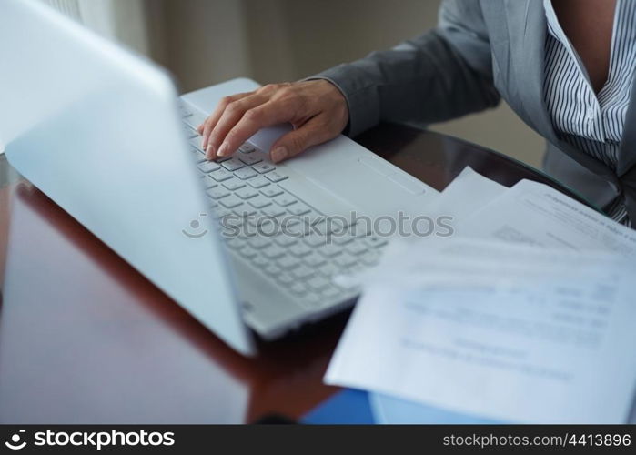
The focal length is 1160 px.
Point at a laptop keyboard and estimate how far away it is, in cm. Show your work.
Location: (282, 227)
Edges: (184, 119), (357, 292)
Size in the image = sqrt((357 - 184)^2 + (292 - 119)^2) = 245 px
True size: about 27.0 cm
Depth = focal length * true size / size in the image = 1160 * 27.0 / 245 = 127.8 cm
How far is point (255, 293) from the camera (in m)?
1.190
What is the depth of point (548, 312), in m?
1.118
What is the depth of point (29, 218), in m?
1.390
